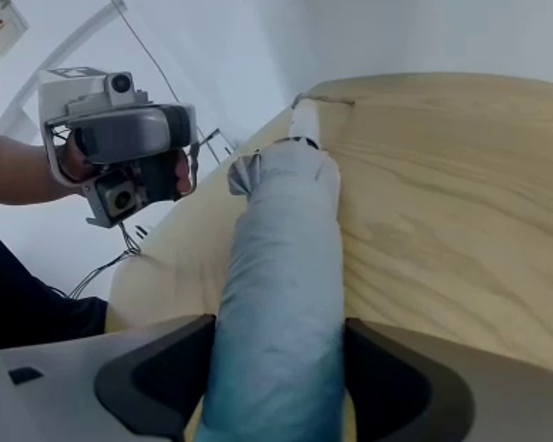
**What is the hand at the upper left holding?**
A grey and black handheld device

**How far from the camera would you say the spot at (278, 265) is? Use millimetres. Answer in a sentence.**
The spot at (278, 265) sits 95 mm from the camera.

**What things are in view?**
A folded umbrella, a wooden table, black gripper fingers, a hand holding a grey device, and some cables.

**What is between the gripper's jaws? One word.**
Umbrella

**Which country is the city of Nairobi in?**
Nairobi is in Kenya.

